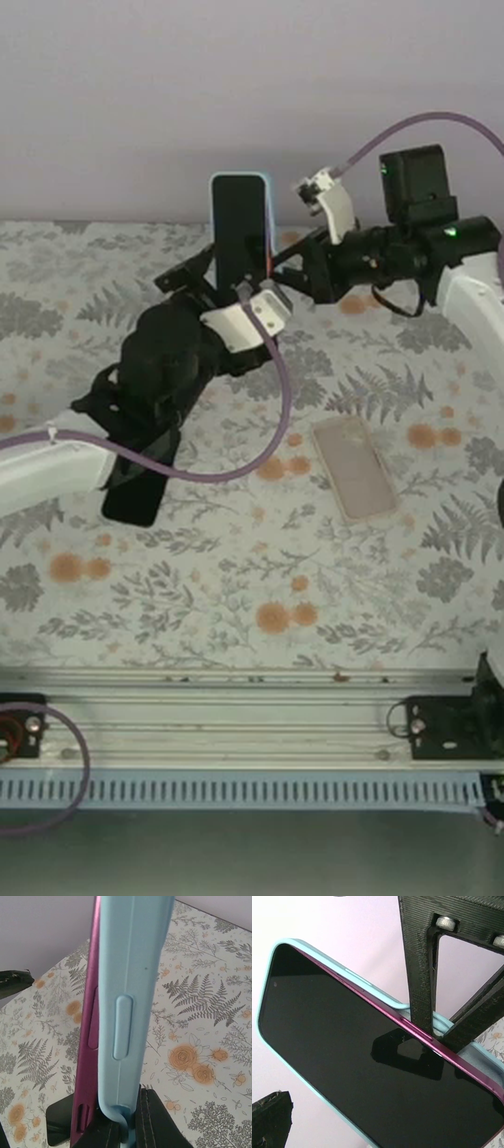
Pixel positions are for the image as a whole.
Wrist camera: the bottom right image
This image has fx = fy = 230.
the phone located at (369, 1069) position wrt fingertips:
left 0.5 inches / up 0.1 inches / forward 0.8 inches
